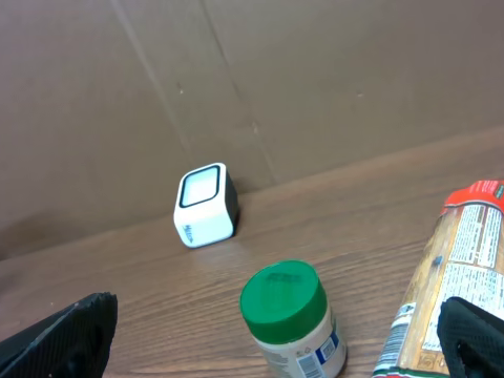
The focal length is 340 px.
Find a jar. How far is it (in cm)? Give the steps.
Position in the image: (291, 317)
Edge pixels: (256, 342), (330, 308)
Size in pixels = √((330 - 256)² + (342 - 308)²) = 81 px
True size ≈ 6.0 cm
Distance from the camera = focal length · true size / size in pixels = 340 · 6.0 / 81 = 25.2 cm
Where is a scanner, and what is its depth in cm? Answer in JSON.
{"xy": [204, 205], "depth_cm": 52.4}
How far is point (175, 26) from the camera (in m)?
0.550
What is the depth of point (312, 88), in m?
0.566
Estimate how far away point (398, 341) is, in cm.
24.1
